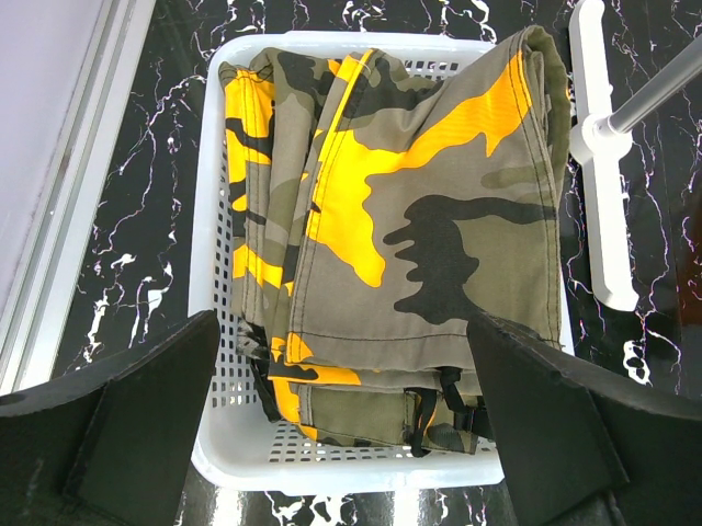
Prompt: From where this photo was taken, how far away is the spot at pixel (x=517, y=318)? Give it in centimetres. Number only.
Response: 27.6

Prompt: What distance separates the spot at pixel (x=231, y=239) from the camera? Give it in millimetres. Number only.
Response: 337

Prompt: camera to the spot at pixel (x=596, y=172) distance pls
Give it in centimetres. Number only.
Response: 43.8

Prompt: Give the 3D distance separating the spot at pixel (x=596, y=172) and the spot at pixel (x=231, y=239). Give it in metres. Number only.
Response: 0.369

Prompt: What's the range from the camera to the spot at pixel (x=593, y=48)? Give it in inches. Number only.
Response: 19.0

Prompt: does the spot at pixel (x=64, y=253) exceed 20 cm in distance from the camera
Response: Yep

